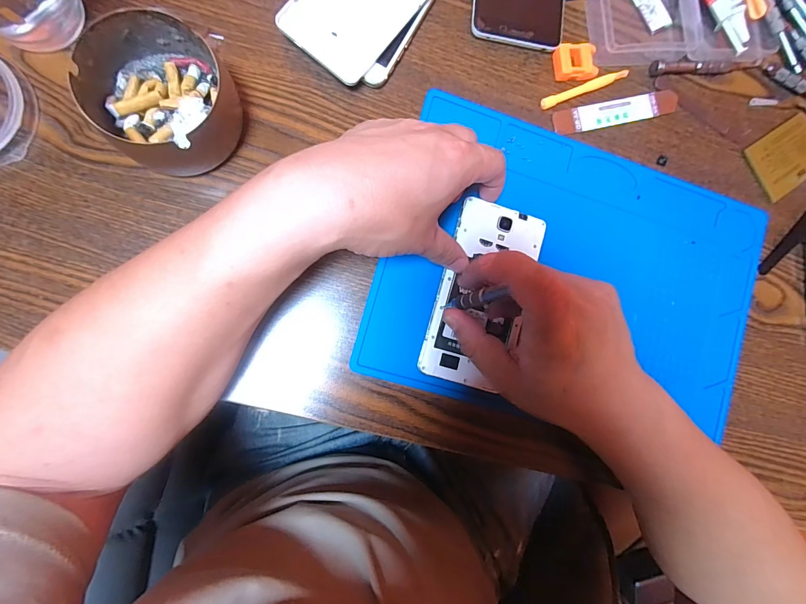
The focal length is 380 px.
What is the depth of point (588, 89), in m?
0.31
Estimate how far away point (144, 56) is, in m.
0.23
